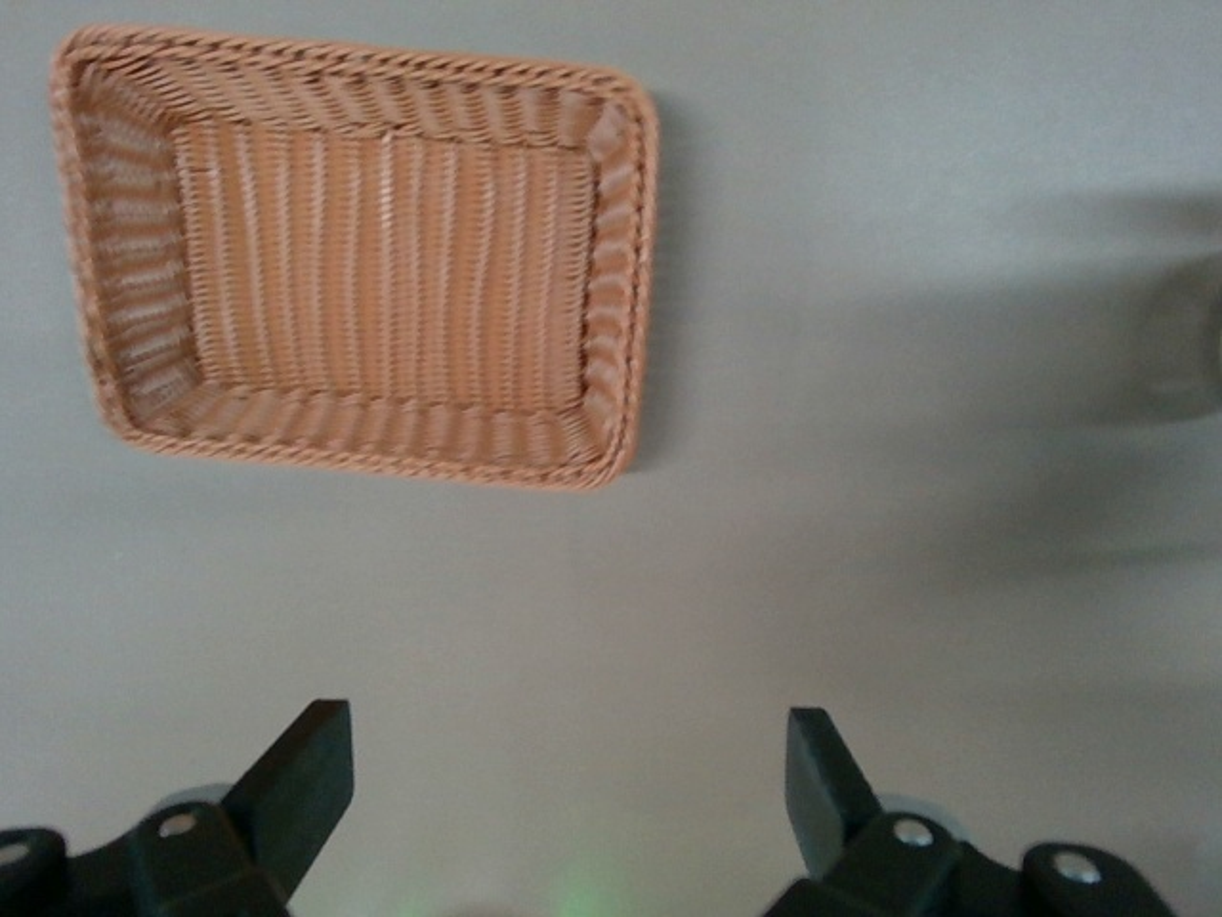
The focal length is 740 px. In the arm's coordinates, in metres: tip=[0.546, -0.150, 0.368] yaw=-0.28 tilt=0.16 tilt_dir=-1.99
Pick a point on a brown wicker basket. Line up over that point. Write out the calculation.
Brown wicker basket: at (354, 256)
Spot straight below the gripper: (611, 443)
Offset right in the image ≈ -0.170 m
Offset up in the image ≈ 0.118 m
Image right, in the arm's axes = (cos(yaw), sin(yaw)) = (cos(-0.28), sin(-0.28)) = (0.961, -0.276)
Image up, in the arm's axes = (-sin(yaw), cos(yaw)) = (0.276, 0.961)
Move = offset right × image right + offset up × image up = -0.170 × (0.961, -0.276) + 0.118 × (0.276, 0.961) = (-0.131, 0.160) m
Target = tip + move = (0.546, -0.150) + (-0.131, 0.160) = (0.415, 0.010) m
Distance to move = √((-0.131)² + 0.160²) = 0.207 m
Lined up before the move (within 0.02 m)? 0.207 ≥ 0.02, so no
